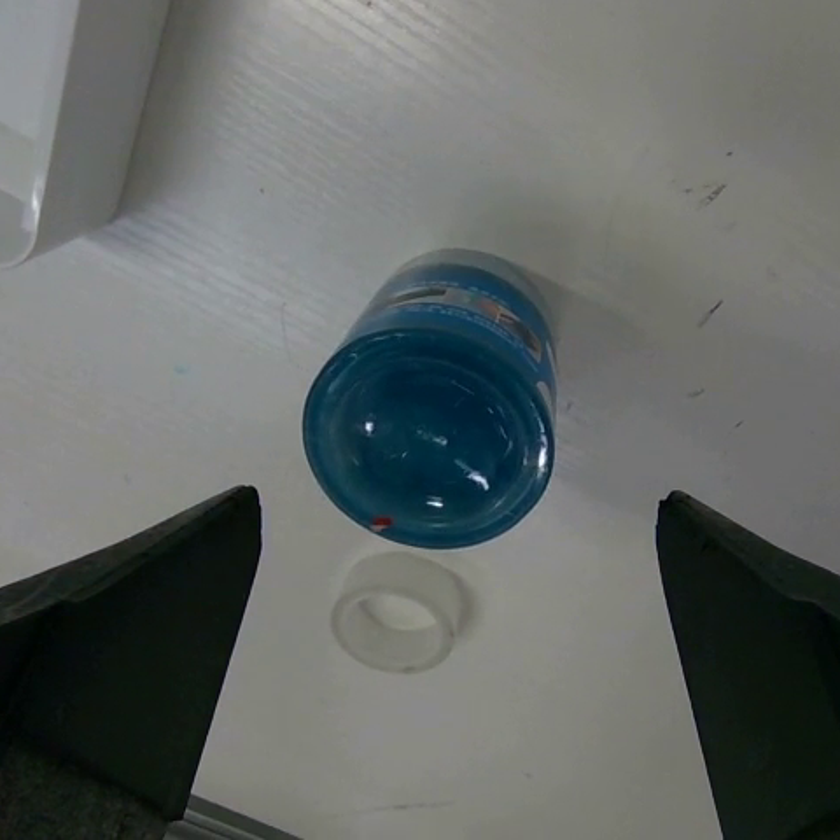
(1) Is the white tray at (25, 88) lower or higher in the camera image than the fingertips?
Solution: Higher.
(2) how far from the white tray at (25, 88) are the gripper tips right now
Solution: 184 millimeters.
